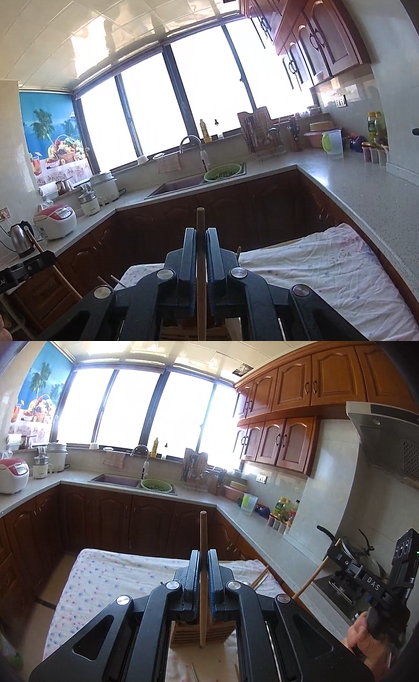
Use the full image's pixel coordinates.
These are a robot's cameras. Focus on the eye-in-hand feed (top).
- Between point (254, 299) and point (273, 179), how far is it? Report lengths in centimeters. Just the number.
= 128
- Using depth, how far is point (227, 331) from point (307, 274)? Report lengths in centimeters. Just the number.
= 28
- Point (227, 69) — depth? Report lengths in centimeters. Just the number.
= 187
